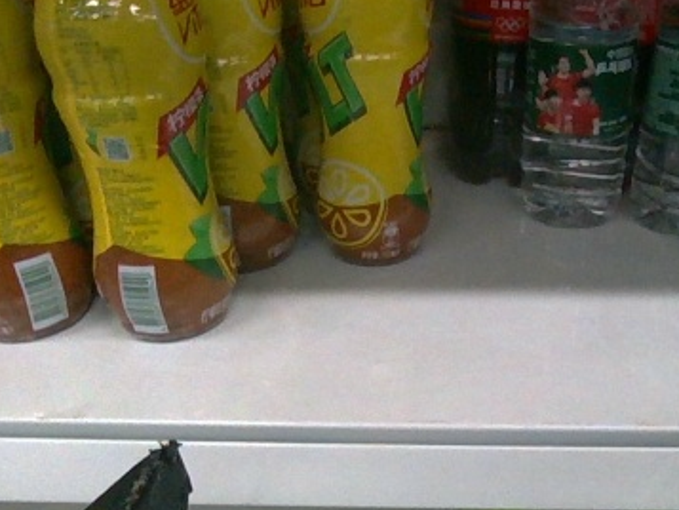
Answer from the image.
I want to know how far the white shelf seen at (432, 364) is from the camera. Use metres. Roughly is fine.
0.36 metres.

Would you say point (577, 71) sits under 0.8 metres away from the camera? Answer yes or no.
Yes.

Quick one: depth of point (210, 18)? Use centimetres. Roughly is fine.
38 centimetres.

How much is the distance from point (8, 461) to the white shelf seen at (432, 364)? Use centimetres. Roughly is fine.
19 centimetres.

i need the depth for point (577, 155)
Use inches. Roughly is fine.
18 inches.

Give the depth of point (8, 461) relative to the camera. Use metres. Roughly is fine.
0.33 metres.

